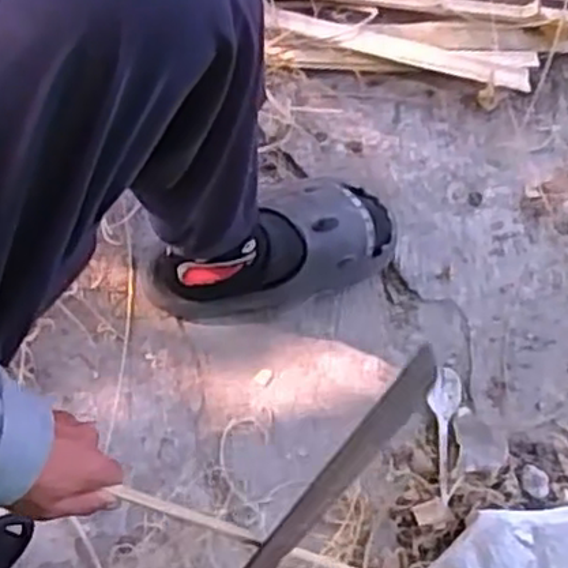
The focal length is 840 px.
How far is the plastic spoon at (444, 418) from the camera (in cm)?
92.5
